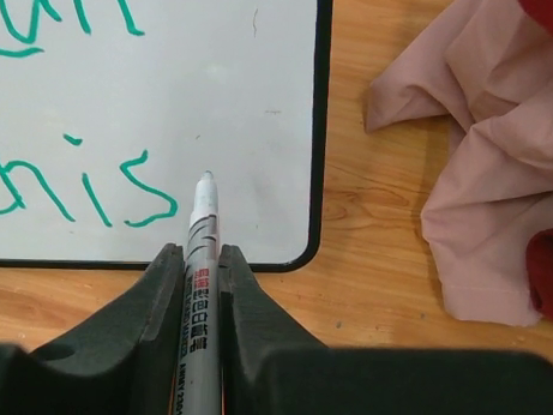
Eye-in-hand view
<question>Is it the case that pixel <199, 384> is closer to the camera than pixel <276, 226>?</question>
<answer>yes</answer>
<question>Let me know the depth of pixel <22, 227>. Tell me briefly.</question>
<answer>0.254m or so.</answer>
<question>Which of pixel <464, 5> and pixel <48, 373> is at the greater distance from the camera? Tell me briefly.</question>
<answer>Pixel <464, 5> is further.</answer>
